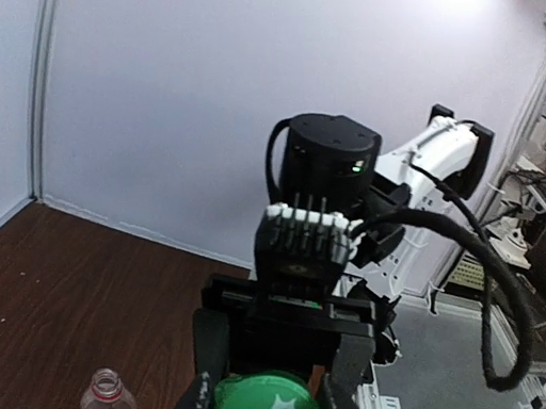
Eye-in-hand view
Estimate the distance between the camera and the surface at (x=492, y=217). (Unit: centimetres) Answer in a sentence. Its depth is about 72.0 cm.
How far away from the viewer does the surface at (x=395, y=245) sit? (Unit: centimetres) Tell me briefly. 30.2 cm, roughly.
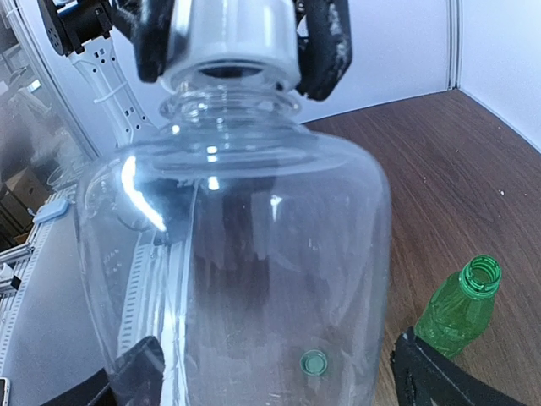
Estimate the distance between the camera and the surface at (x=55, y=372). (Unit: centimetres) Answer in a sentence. Its depth is about 32.2 cm.
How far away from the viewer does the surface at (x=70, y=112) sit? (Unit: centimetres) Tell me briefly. 57.3 cm, roughly.
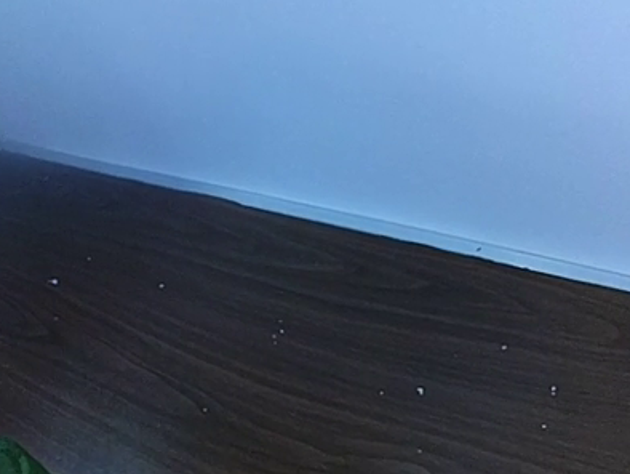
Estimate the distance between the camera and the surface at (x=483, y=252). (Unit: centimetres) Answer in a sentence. Its depth is about 53.0 cm.
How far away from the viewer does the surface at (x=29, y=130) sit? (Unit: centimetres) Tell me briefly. 76.5 cm, roughly.
